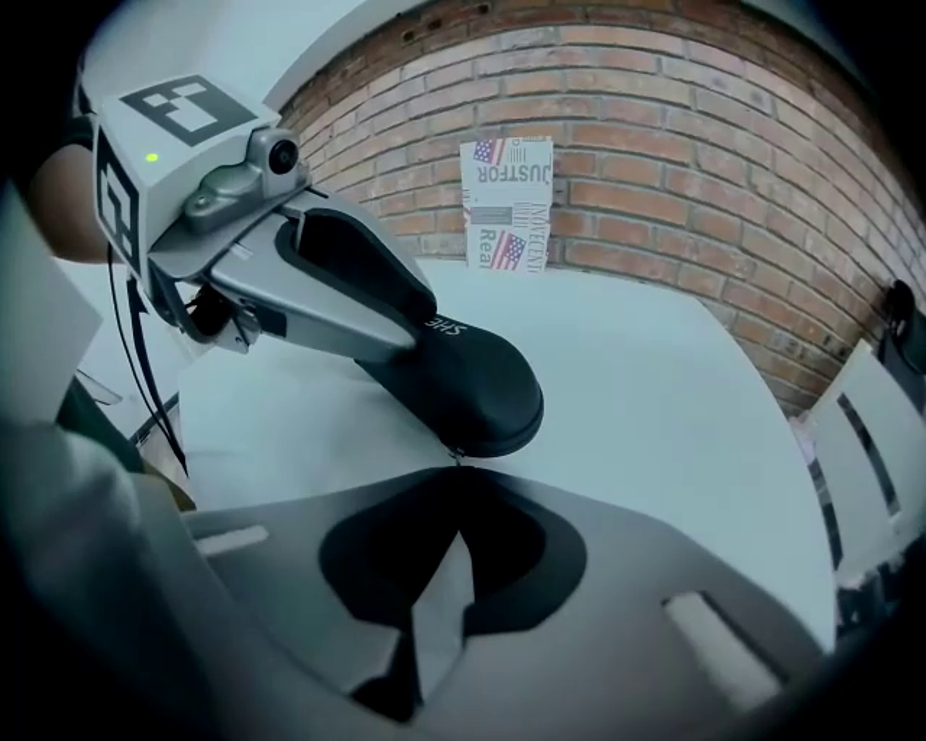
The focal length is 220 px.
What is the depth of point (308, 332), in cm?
7.2
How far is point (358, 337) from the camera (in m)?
0.082
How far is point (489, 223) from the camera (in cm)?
39.0
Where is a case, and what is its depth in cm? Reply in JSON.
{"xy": [470, 384], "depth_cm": 10.0}
